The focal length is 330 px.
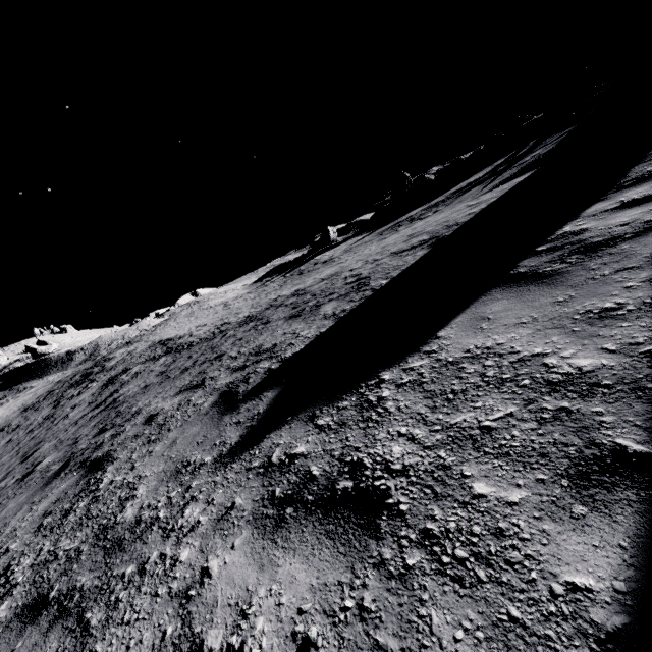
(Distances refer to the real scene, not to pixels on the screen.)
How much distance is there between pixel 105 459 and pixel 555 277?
6797 mm

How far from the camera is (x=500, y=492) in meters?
1.55

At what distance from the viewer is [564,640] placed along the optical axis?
40.3 inches

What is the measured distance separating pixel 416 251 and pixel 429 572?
7905 millimetres

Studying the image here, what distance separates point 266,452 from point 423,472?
158 centimetres

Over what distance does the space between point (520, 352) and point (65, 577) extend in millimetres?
4154

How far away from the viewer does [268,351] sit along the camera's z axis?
6.52 metres

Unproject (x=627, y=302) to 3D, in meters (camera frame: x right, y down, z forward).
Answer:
(2.16, -0.17, 2.34)

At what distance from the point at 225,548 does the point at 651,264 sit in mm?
3825

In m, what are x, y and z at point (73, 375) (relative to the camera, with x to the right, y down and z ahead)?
(-22.66, 4.44, 29.30)

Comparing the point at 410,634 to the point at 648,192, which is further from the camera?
the point at 648,192

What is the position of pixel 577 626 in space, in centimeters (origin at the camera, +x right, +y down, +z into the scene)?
(80, 96, 104)

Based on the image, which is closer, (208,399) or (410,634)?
(410,634)

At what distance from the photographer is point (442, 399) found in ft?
7.84

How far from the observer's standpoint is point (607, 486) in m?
1.35

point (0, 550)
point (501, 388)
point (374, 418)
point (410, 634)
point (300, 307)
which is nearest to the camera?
point (410, 634)

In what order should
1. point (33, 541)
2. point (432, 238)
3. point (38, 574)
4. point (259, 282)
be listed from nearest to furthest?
point (38, 574) → point (33, 541) → point (432, 238) → point (259, 282)

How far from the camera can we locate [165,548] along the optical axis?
2449 mm

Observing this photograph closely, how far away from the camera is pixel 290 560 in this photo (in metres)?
1.80

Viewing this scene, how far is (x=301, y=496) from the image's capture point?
7.29 ft

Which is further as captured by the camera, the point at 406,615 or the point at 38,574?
the point at 38,574

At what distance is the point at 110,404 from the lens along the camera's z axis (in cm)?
1170

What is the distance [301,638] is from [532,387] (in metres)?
1.82
